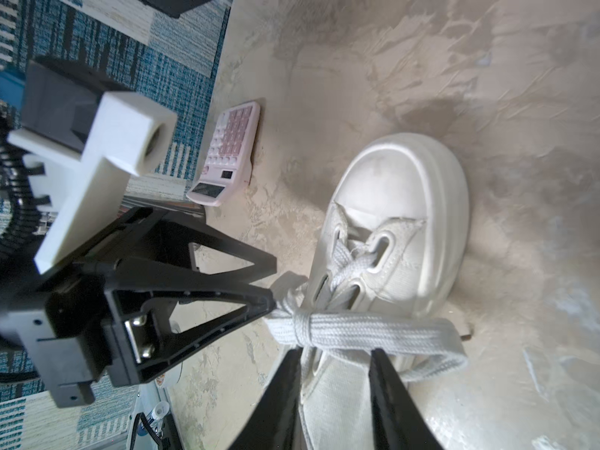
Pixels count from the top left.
Aligning with the white sneaker. Lateral correction? Vertical correction? Answer in cm. Round it. Leave out the unit. Positive means right and up. -> (+3, +2)
Horizontally speaking, is the knot right of the tool tip? Write 1 for yes and 0 for no. -> 0
from the fingertips, is the pink calculator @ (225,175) under 70 cm away
Write 1 for yes and 0 for no. -> 1
